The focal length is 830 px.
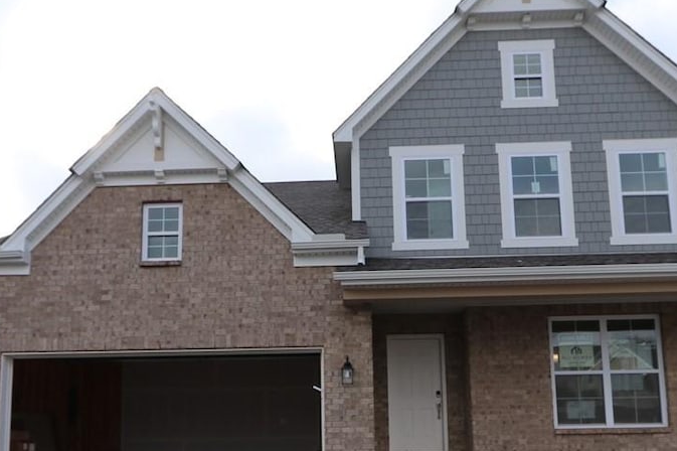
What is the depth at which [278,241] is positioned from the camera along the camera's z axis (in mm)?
12895

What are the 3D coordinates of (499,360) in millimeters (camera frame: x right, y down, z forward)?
(2569, 2162, 13271)

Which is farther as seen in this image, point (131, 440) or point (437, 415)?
point (131, 440)

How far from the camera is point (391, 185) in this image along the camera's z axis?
13979mm

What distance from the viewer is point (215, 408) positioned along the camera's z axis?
20008 millimetres

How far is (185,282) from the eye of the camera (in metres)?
12.9

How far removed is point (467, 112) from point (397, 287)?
3.78 metres

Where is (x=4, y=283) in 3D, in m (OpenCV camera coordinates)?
(-5.27, 0.91, 13.03)

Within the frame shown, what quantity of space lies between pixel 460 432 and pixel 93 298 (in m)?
6.28

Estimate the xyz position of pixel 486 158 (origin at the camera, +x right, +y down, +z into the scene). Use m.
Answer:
(2.49, -1.13, 14.03)

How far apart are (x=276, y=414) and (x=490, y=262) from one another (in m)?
9.08

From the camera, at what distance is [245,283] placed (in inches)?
504

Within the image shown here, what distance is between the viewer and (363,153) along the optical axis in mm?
14126

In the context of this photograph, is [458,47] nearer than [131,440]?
Yes

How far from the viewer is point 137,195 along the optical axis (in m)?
13.2

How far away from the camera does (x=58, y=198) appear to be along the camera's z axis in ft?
42.9

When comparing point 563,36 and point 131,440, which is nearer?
point 563,36

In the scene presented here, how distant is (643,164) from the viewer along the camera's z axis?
1402 centimetres

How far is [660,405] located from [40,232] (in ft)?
33.5

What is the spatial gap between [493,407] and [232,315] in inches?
171

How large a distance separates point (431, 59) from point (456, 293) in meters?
4.48
